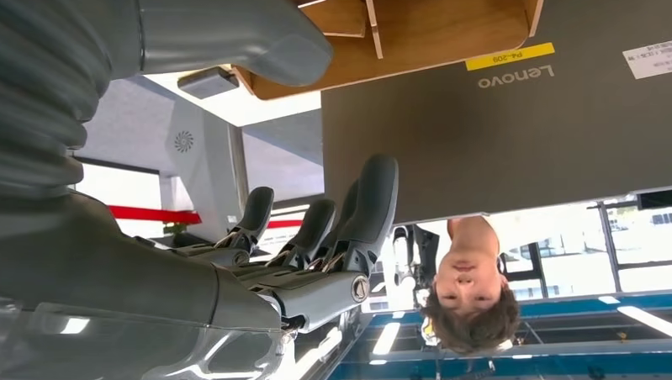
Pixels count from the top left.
pixel x=639, y=72-pixel x=427, y=58 closer to camera: pixel x=427, y=58
pixel x=569, y=375-pixel x=658, y=33 closer to camera: pixel x=658, y=33
pixel x=486, y=291-pixel x=193, y=185 closer to camera: pixel x=486, y=291
pixel x=404, y=163 z-depth (meters): 0.32
pixel x=569, y=375–pixel x=193, y=185 distance (meters): 4.17
